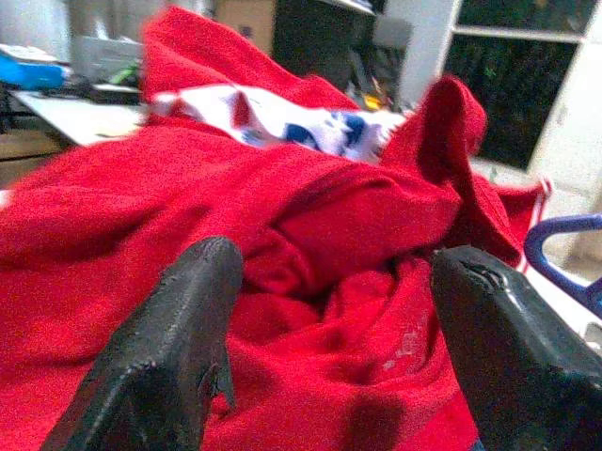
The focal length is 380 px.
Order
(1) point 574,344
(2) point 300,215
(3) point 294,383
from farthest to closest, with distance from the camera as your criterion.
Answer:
(2) point 300,215, (3) point 294,383, (1) point 574,344

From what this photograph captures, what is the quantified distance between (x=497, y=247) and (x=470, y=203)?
29mm

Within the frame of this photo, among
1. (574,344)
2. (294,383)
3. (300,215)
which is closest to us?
(574,344)

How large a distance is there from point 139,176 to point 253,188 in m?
0.042

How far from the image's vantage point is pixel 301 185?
5.71 inches

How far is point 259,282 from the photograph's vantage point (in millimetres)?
146

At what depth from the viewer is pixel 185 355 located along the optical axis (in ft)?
0.201

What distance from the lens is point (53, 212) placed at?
12.1 cm

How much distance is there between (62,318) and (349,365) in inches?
3.65

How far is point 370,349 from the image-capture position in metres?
0.137

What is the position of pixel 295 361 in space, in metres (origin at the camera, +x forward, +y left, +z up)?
(0.126, 0.003, -0.045)

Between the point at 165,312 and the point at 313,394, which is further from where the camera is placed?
the point at 313,394

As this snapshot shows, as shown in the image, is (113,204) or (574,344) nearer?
(574,344)

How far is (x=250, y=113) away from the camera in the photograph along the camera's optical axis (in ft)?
0.652

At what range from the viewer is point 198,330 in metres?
0.067

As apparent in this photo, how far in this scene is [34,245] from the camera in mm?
121

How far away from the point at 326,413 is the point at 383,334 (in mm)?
48

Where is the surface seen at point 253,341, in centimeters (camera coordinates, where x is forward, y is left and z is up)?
(14.2, 1.9, -4.3)

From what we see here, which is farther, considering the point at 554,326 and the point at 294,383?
the point at 294,383

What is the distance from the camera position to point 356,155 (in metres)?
0.212

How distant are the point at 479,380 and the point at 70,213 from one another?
0.405 feet

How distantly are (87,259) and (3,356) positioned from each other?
0.117ft

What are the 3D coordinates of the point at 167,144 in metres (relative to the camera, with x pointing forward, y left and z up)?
(0.158, 0.057, 0.033)
